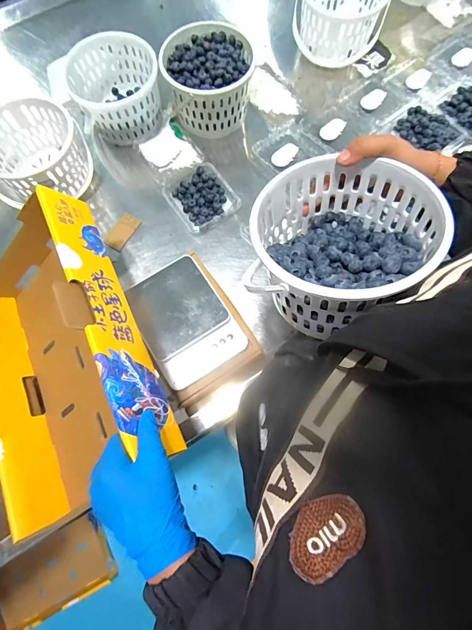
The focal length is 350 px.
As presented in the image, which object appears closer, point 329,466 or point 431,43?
point 329,466

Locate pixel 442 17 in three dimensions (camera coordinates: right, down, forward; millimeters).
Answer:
(508, -732, 852)

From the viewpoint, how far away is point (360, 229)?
1.271ft

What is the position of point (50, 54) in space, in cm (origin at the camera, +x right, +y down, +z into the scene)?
(-46.2, -64.9, 86.3)

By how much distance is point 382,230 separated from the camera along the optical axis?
0.397 m

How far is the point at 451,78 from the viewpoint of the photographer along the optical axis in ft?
2.544

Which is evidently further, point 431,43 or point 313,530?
point 431,43

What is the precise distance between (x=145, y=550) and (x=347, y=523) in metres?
0.207

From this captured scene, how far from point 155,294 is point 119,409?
0.789 feet

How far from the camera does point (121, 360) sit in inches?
15.39

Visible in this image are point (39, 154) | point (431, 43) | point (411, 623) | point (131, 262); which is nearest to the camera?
point (411, 623)

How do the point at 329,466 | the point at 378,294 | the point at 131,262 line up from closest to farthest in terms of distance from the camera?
the point at 329,466 → the point at 378,294 → the point at 131,262

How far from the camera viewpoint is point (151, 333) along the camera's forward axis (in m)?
0.539

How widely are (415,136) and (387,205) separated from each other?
47.6 centimetres

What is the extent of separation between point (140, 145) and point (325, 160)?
0.521 metres

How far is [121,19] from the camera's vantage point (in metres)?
0.879

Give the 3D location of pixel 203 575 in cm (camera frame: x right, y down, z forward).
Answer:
(-2.7, 21.4, 28.5)

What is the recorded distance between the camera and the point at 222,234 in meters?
0.674

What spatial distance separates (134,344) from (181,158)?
47.9 centimetres

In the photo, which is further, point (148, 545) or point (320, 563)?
point (148, 545)

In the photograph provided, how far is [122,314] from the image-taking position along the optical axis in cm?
43.9

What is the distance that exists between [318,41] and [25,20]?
730mm

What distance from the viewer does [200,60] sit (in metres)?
0.654
